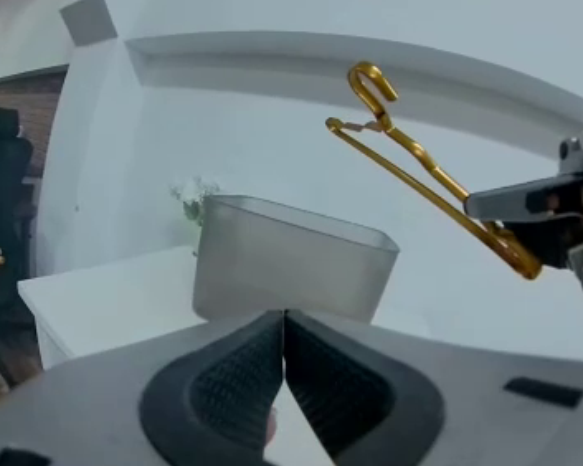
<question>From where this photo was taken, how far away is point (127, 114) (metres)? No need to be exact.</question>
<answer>0.87 metres</answer>
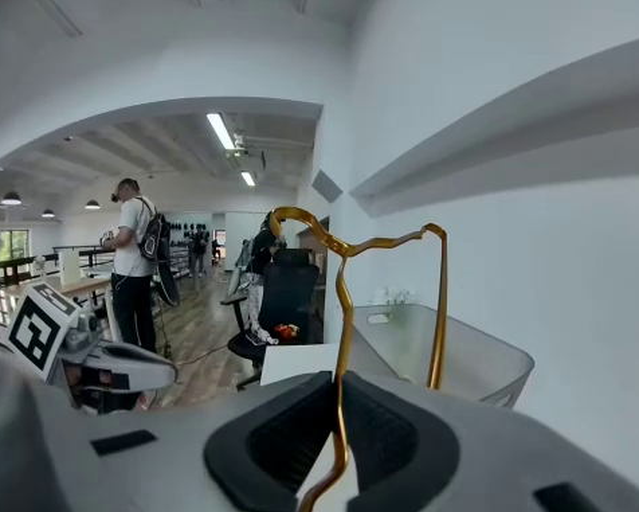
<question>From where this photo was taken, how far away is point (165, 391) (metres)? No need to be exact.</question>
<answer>1.18 metres</answer>
